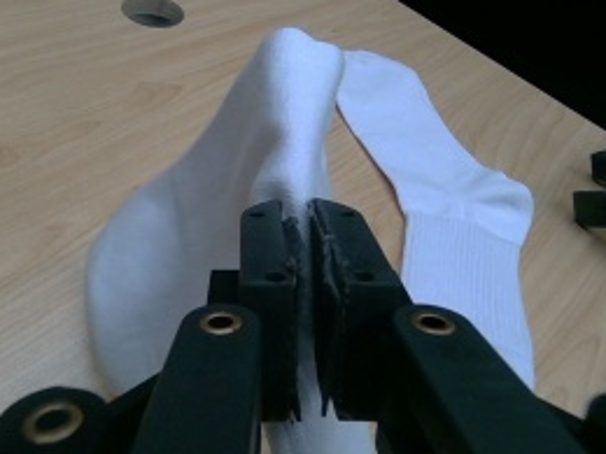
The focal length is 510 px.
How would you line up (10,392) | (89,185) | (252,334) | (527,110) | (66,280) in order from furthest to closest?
1. (527,110)
2. (89,185)
3. (66,280)
4. (10,392)
5. (252,334)

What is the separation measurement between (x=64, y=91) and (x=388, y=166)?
0.214 m

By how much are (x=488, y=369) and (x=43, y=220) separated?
23.3 centimetres

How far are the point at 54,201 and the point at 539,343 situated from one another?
26.8cm

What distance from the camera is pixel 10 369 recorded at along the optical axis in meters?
0.193

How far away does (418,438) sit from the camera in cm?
7.0

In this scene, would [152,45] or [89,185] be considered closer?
[89,185]

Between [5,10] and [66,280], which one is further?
[5,10]

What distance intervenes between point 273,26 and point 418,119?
0.146 metres

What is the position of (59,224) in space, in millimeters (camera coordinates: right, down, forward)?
(-122, -1, 241)

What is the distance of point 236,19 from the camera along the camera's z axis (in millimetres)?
413

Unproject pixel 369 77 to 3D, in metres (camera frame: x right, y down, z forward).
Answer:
(0.049, -0.113, 0.386)

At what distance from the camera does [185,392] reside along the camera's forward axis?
58 mm

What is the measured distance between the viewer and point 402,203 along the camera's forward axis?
0.320 meters

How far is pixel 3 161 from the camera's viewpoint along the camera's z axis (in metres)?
0.254

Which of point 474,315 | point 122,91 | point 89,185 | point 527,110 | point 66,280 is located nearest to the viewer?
point 66,280

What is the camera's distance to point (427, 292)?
0.284 metres

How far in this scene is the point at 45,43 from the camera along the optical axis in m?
0.325

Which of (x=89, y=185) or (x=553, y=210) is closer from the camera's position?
(x=89, y=185)

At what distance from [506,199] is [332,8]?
25.1cm

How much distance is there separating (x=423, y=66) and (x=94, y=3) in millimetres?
277

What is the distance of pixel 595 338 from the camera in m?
0.301

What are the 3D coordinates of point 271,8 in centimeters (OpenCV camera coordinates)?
(-2.8, -19.4, 44.0)
